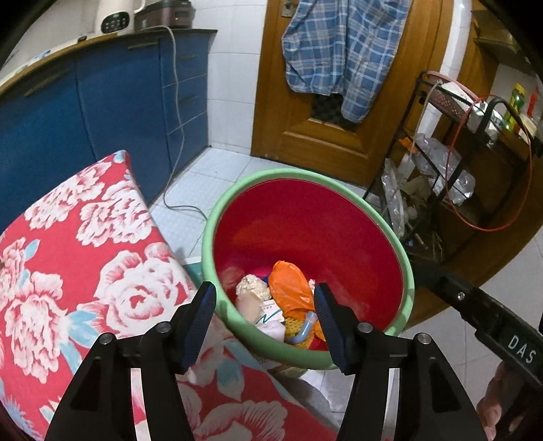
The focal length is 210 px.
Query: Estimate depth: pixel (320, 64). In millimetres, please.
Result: about 708 millimetres
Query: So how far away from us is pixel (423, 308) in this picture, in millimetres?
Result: about 516 millimetres
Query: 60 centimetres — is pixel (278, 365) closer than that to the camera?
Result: yes
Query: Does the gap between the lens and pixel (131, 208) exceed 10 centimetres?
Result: yes
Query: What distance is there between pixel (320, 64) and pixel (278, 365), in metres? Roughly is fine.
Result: about 1.11 metres
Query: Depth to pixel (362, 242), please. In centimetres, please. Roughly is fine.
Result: about 30 centimetres
